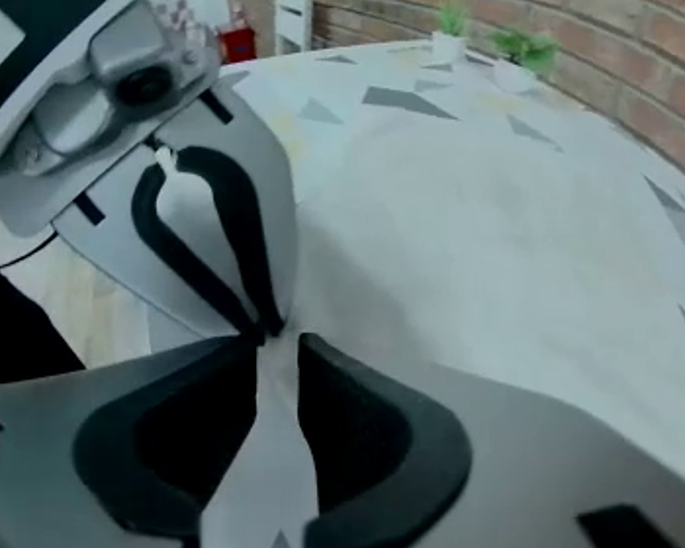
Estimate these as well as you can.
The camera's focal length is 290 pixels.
how far away is pixel 455,363 from the camera in this shot
I need it in inches. Answer in JSON. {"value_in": 5.9}
From the camera's point of view, which is nearer: pixel 439,196 or pixel 47,159? Answer in JSON. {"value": "pixel 47,159"}
Can you tell me which is farther away, pixel 247,114 or pixel 386,102? Answer in JSON. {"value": "pixel 386,102"}
